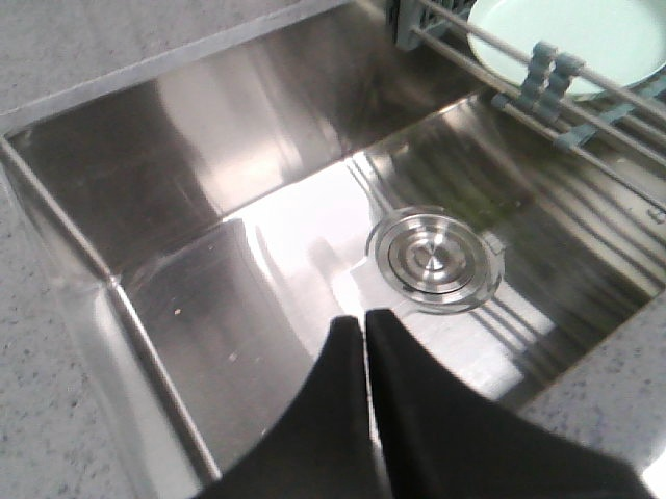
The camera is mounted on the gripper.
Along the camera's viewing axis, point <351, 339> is 10.5 centimeters out.
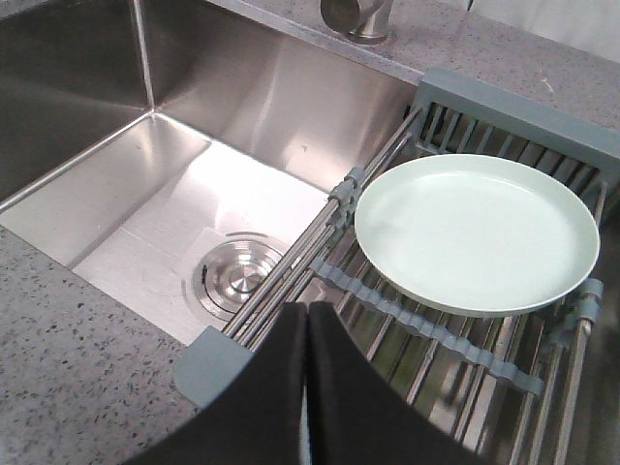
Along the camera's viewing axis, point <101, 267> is 50.3 centimeters out.
